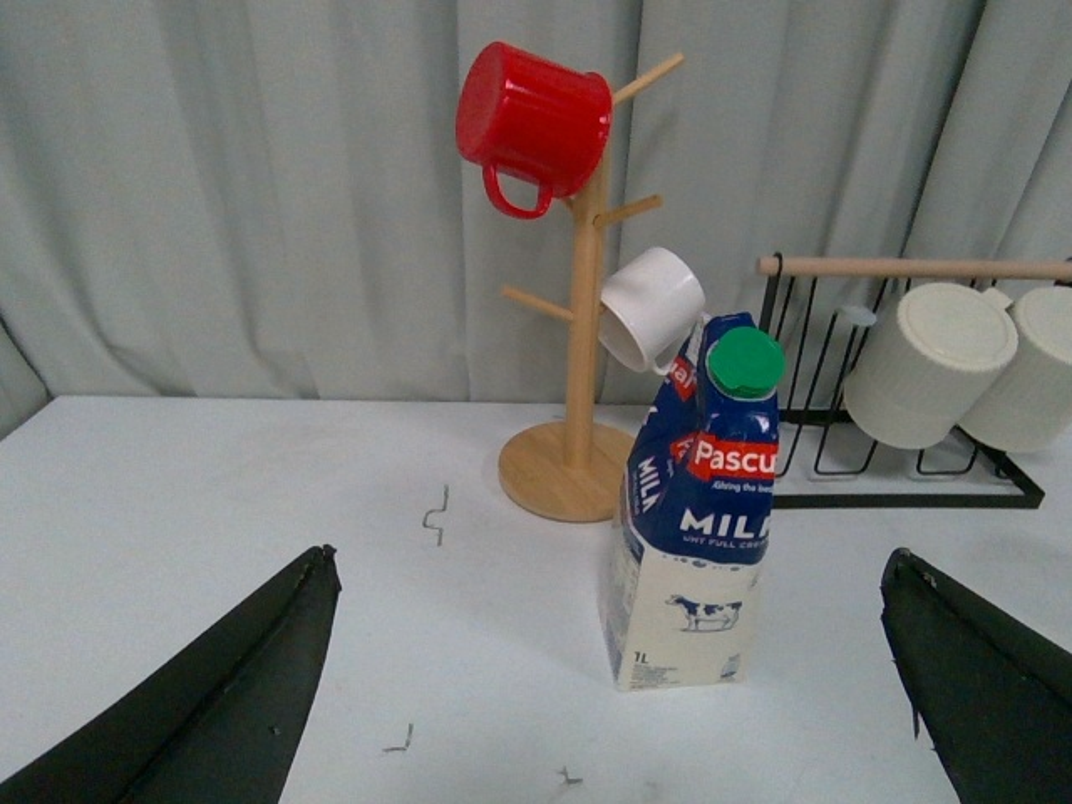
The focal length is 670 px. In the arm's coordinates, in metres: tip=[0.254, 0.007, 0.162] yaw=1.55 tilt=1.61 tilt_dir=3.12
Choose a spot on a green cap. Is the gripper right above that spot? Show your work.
Green cap: pixel (746, 360)
Going straight down, the gripper lands: below the image
Offset right in the image ≈ 0.081 m
Offset up in the image ≈ 0.178 m
Image right, in the arm's axes = (cos(yaw), sin(yaw)) = (cos(1.55), sin(1.55)) = (0.021, 1.000)
Image up, in the arm's axes = (-sin(yaw), cos(yaw)) = (-1.000, 0.021)
Move = offset right · image right + offset up · image up = 0.081 · (0.021, 1.000) + 0.178 · (-1.000, 0.021) = (-0.176, 0.085) m
Goal = tip + move = (0.254, 0.007) + (-0.176, 0.085) = (0.078, 0.092) m
Distance to move = √((-0.176)² + 0.085²) = 0.195 m
Lined up (within 0.02 m)? 0.195 ≥ 0.02, so no
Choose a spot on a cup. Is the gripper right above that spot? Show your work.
Cup: pixel (654, 300)
Going straight down, the gripper lands: below the image
Offset right in the image ≈ 0.078 m
Offset up in the image ≈ 0.369 m
Image right, in the arm's axes = (cos(yaw), sin(yaw)) = (cos(1.55), sin(1.55)) = (0.021, 1.000)
Image up, in the arm's axes = (-sin(yaw), cos(yaw)) = (-1.000, 0.021)
Move = offset right · image right + offset up · image up = 0.078 · (0.021, 1.000) + 0.369 · (-1.000, 0.021) = (-0.367, 0.086) m
Goal = tip + move = (0.254, 0.007) + (-0.367, 0.086) = (-0.113, 0.093) m
Distance to move = √((-0.367)² + 0.086²) = 0.377 m
Lined up (within 0.02 m)? 0.377 ≥ 0.02, so no
